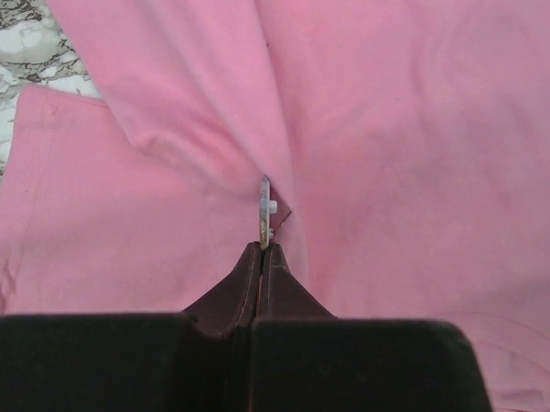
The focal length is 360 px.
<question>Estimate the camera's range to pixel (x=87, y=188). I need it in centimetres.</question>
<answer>~21.0 cm</answer>
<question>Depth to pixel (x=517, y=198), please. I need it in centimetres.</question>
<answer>~20.6 cm</answer>
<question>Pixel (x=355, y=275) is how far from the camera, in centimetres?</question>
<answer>~21.4 cm</answer>
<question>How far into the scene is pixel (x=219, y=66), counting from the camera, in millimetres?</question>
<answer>~177 mm</answer>
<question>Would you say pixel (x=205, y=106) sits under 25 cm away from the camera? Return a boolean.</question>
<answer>true</answer>
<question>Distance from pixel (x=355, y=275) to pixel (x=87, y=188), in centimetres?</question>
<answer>~16.5 cm</answer>
